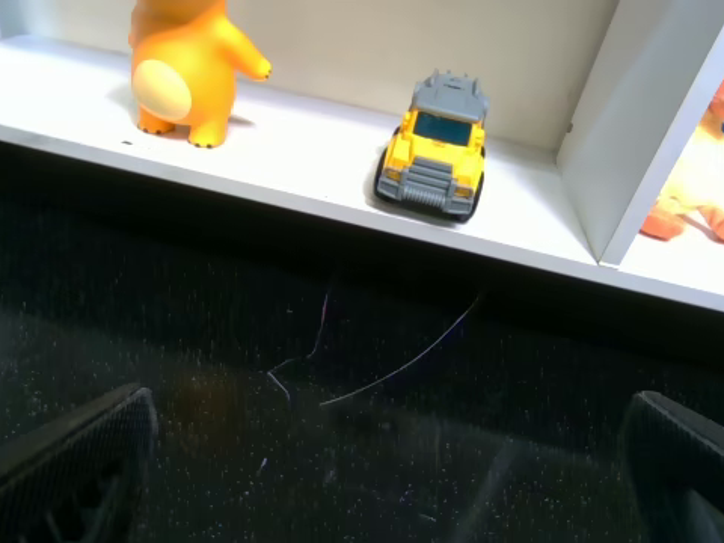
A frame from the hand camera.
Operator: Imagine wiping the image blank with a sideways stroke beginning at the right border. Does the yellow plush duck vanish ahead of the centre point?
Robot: yes
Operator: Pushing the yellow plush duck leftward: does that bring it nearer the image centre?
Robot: yes
